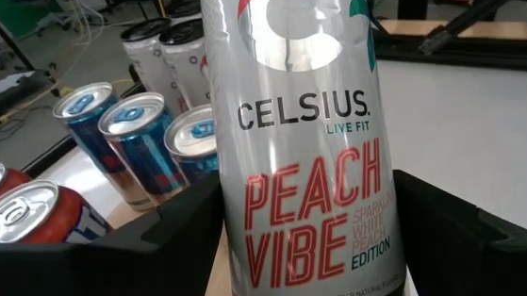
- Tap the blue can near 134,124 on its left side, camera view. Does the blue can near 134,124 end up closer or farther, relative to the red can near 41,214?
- farther
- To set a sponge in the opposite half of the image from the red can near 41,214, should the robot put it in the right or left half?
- right
